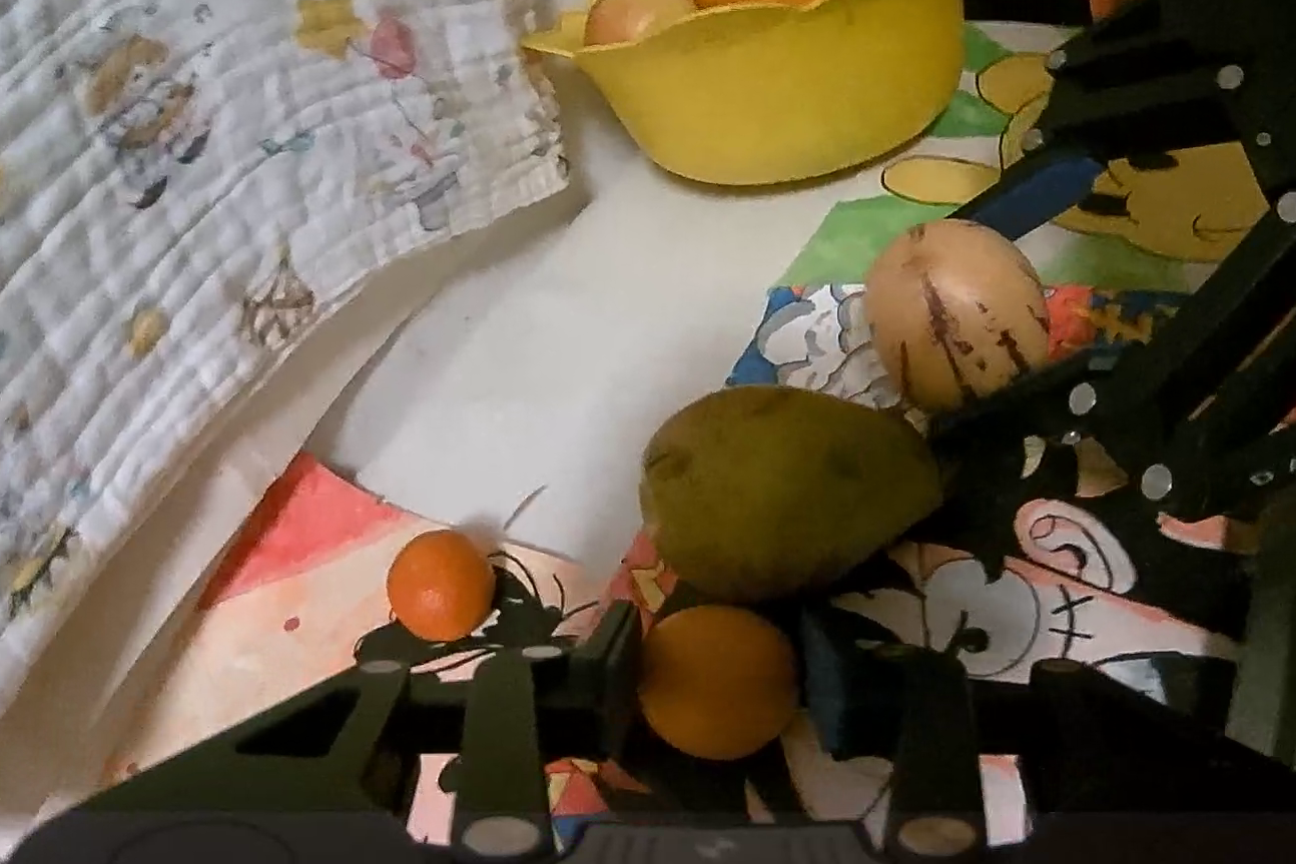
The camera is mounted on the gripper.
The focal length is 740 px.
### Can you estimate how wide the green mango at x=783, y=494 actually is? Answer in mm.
Around 64 millimetres.

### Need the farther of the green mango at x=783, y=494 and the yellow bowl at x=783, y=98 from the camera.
The yellow bowl.

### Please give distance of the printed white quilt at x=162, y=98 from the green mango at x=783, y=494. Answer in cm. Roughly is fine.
Around 23 centimetres.

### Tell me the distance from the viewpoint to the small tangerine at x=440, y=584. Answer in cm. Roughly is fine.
Around 20 centimetres.

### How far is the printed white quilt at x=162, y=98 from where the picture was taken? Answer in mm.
Around 171 millimetres.

